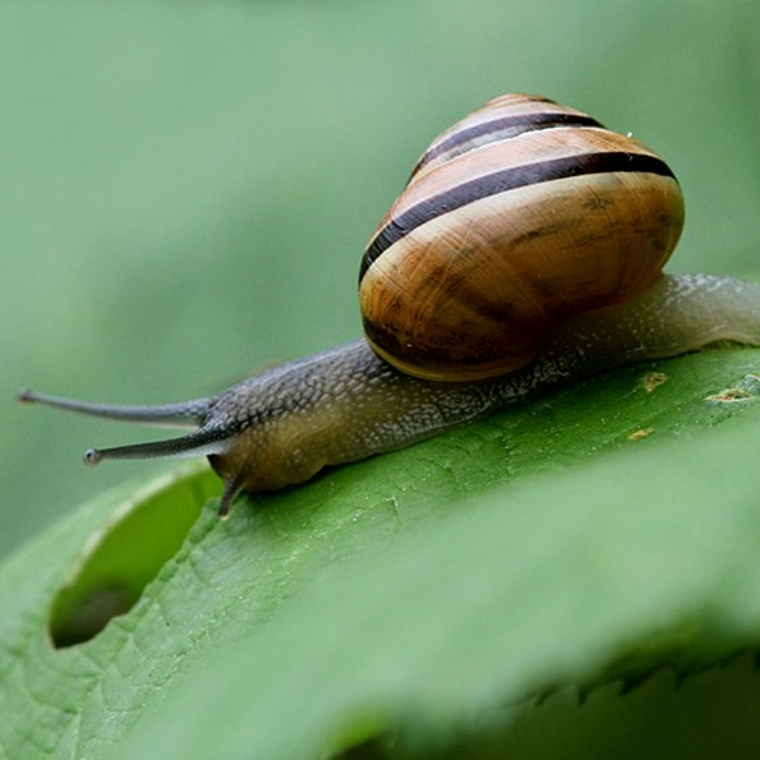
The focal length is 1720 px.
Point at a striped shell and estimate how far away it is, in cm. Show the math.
Position in the image: (514, 237)
Edge pixels: (365, 332), (651, 152)
Size in the image = sqrt((651 - 365)^2 + (332 - 152)^2) = 338 px
True size: about 2.1 cm
Depth = focal length * true size / size in the image = 1720 * 2.1 / 338 = 10.7 cm
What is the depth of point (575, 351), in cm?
11.1
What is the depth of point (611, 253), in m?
0.11
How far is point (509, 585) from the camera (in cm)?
6.7
